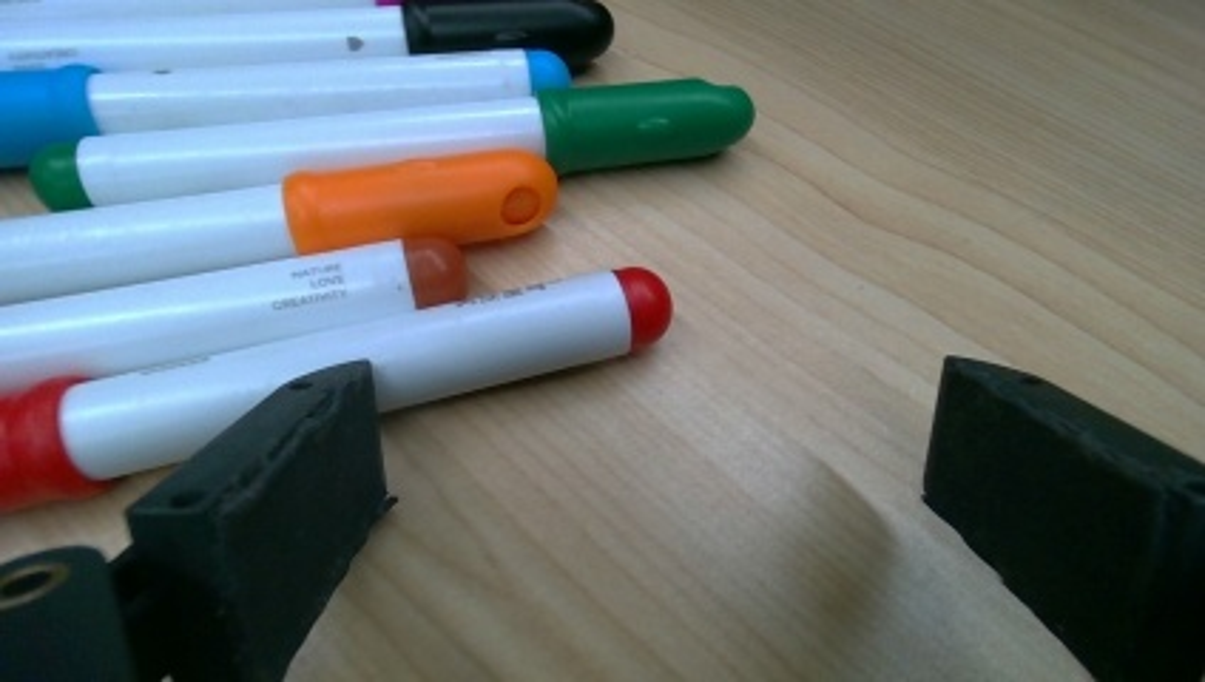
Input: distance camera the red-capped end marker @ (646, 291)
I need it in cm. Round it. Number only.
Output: 11
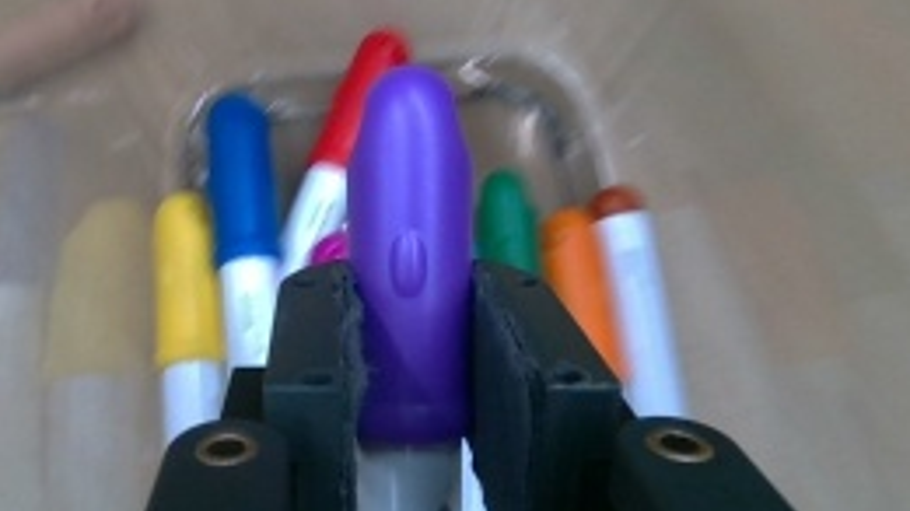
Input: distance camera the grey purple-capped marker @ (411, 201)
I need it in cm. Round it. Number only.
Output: 10
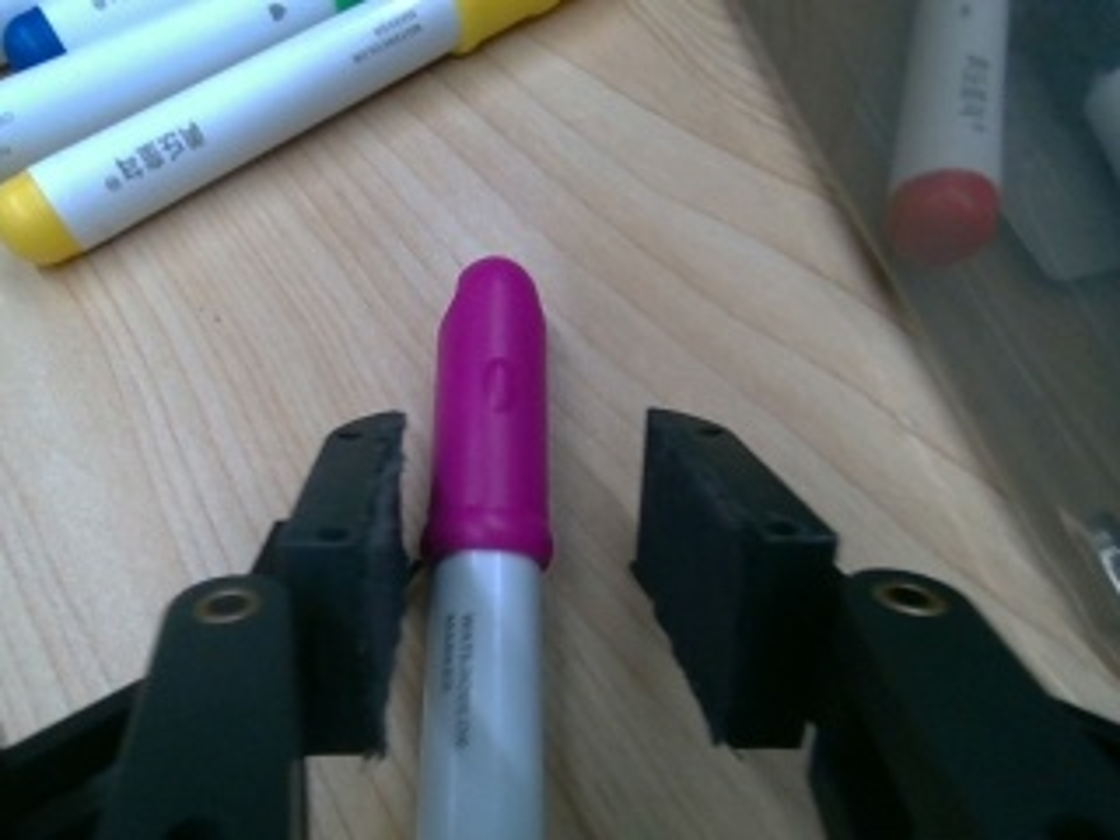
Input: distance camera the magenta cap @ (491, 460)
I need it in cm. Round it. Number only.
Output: 9
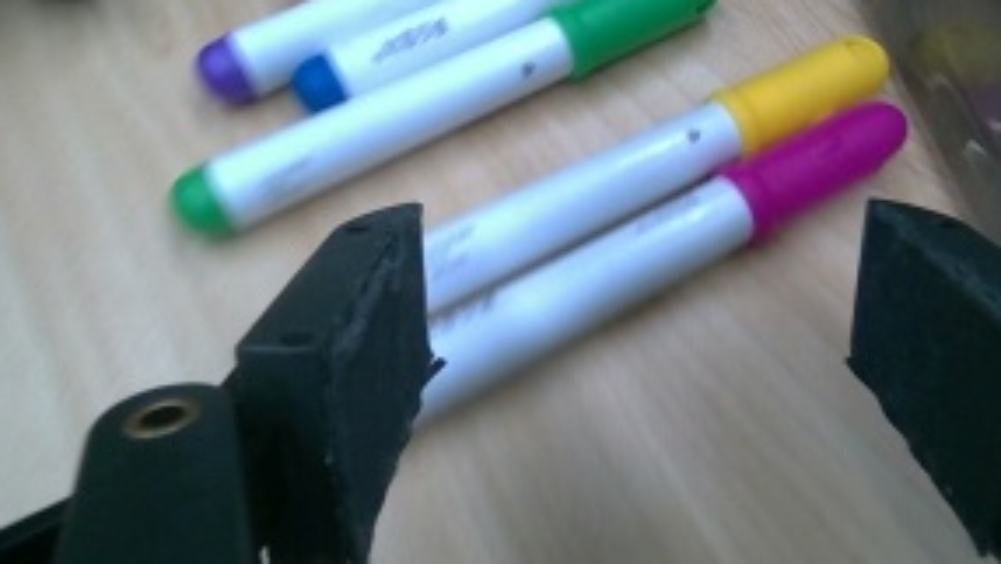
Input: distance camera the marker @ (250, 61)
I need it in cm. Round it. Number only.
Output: 17
